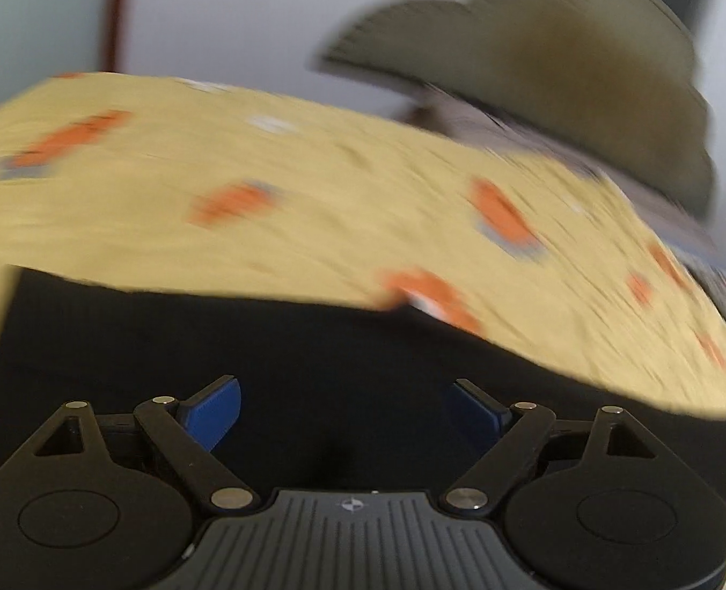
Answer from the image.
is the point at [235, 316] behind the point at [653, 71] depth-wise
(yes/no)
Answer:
no
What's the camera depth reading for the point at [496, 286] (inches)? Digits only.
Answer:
15.7
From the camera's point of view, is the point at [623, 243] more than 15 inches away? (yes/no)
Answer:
yes
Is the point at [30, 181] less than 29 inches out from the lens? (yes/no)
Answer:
yes
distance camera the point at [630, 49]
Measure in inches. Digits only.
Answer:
40.7
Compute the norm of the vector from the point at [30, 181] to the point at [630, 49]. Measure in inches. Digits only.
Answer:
68.3
